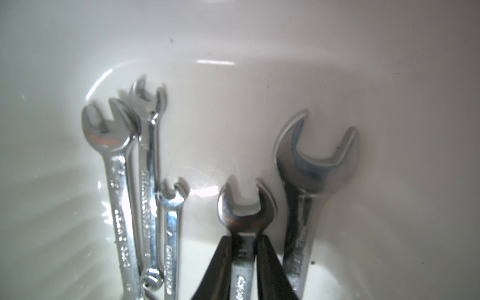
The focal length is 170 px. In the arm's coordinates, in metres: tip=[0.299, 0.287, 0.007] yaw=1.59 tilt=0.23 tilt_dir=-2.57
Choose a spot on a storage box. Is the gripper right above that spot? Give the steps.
Storage box: at (259, 39)
Where the gripper would land: (241, 245)
Gap right in the image ~ 0.008 m
Gap up in the image ~ 0.096 m
Image right, in the arm's axes = (cos(yaw), sin(yaw)) = (cos(1.59), sin(1.59)) = (-0.019, 1.000)
Image up, in the arm's axes = (-sin(yaw), cos(yaw)) = (-1.000, -0.019)
Move = gap right * image right + gap up * image up = 0.008 * (-0.019, 1.000) + 0.096 * (-1.000, -0.019) = (-0.096, 0.006) m
New position = tip + move = (0.299, 0.287) + (-0.096, 0.006) = (0.203, 0.293) m
Length of the move = sqrt((-0.096)**2 + 0.006**2) = 0.096 m
Lined up (within 0.02 m)? 0.096 >= 0.02, so no
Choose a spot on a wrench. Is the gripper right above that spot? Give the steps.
Wrench: at (245, 208)
Where the gripper would land: (241, 245)
Gap right in the image ~ 0.002 m
Gap up in the image ~ 0.026 m
Image right, in the arm's axes = (cos(yaw), sin(yaw)) = (cos(1.59), sin(1.59)) = (-0.019, 1.000)
Image up, in the arm's axes = (-sin(yaw), cos(yaw)) = (-1.000, -0.019)
Move = gap right * image right + gap up * image up = 0.002 * (-0.019, 1.000) + 0.026 * (-1.000, -0.019) = (-0.026, 0.002) m
New position = tip + move = (0.299, 0.287) + (-0.026, 0.002) = (0.273, 0.289) m
Length of the move = sqrt((-0.026)**2 + 0.002**2) = 0.026 m
Lined up (within 0.02 m)? 0.026 >= 0.02, so no
